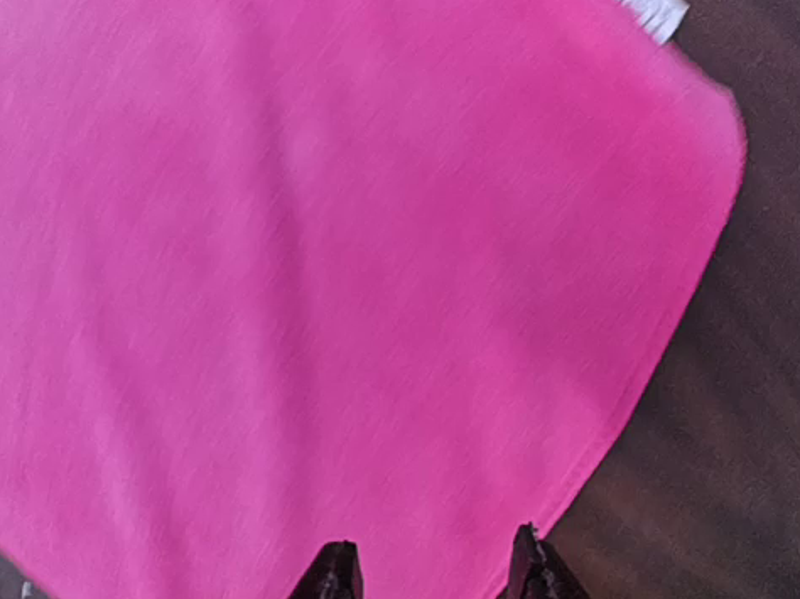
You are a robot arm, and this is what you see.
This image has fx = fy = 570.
Seen from the wrist camera, if the white tag at (657,4) were carried over to a box held by the gripper, which way would the white tag at (657,4) move, right or left? -> left
Does the left half of the photo contain more or less of the white tag at (657,4) than the right half? -> less
